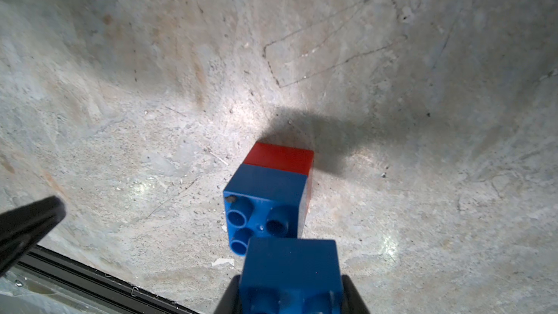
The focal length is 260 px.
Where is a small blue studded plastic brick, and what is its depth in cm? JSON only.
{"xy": [290, 287], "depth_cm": 8.0}
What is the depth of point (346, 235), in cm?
15.4
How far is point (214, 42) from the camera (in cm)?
11.5
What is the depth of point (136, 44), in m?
0.124
